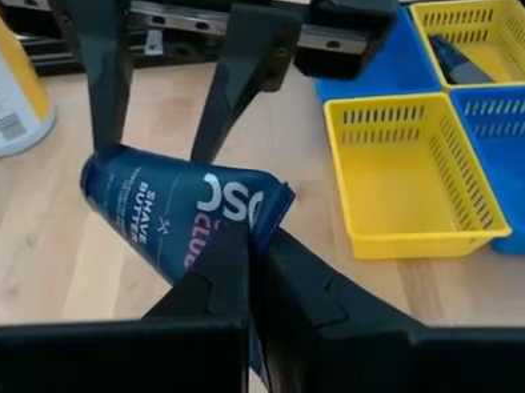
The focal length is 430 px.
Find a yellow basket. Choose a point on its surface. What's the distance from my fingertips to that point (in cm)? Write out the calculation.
Where the fingertips would meet: at (248, 233), depth ≈ 11.0 cm
Yellow basket: at (420, 207), depth ≈ 38.1 cm
Ahead = object depth − fingertip depth = 38.1 − 11.0 = 27.1 cm
Right of the fingertips ≈ 17.7 cm
Down from the fingertips ≈ 2.5 cm
Straight-line distance = √(ahead² + right² + down²) = √(27.1² + 17.7² + 2.5²) = 32.5 cm
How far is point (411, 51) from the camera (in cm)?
46.0
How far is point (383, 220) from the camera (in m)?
0.38
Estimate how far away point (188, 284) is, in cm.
7.1
